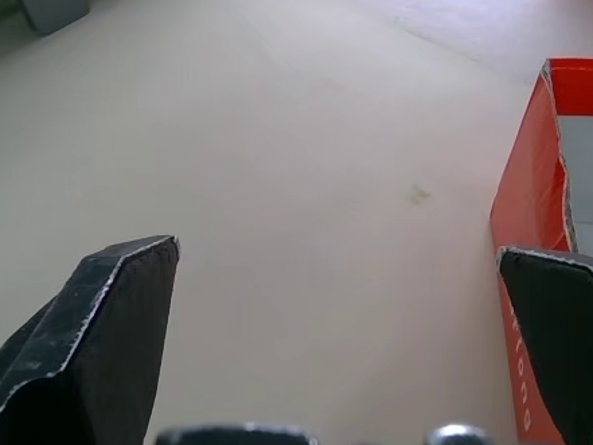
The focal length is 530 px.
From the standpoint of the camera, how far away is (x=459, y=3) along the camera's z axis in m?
0.36

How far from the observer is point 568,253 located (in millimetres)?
86

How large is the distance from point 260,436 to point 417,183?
221mm

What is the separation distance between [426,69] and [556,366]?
263 mm

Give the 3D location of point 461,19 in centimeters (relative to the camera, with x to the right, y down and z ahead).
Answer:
(10.9, -13.4, 34.8)

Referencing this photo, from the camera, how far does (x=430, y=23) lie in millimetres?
346

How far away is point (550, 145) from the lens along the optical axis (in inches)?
6.69

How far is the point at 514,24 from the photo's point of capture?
1.131 ft

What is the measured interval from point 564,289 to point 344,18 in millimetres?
306

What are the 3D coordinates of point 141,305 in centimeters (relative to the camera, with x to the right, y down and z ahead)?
(-2.3, 1.3, 8.0)

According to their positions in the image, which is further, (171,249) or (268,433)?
(171,249)

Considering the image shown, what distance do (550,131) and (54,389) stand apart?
165 mm

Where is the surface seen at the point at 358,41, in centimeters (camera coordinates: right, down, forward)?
(3.9, -11.4, 33.6)

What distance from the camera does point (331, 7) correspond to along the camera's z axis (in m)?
0.36

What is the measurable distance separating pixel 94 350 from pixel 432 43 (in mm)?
318

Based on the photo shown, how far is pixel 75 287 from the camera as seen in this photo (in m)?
0.07

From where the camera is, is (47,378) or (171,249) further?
(171,249)

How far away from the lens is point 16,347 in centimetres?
6.2

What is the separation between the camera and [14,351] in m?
0.06
